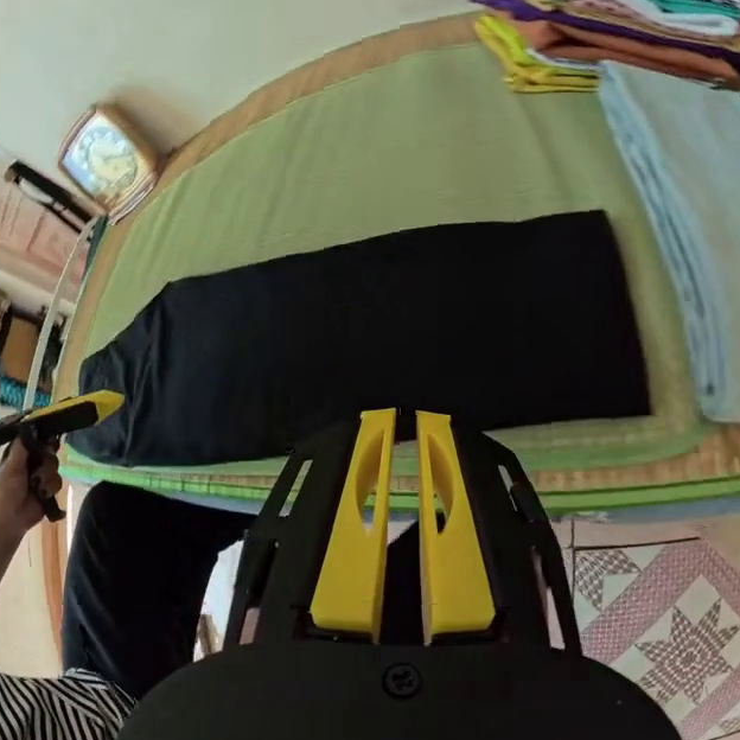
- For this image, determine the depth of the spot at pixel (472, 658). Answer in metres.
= 0.039
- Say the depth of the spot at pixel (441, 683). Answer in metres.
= 0.036
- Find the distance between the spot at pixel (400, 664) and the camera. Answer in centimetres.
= 4.0
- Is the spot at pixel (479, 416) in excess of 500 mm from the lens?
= no
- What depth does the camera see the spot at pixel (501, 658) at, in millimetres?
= 38
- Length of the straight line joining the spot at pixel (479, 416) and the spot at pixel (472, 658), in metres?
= 0.205
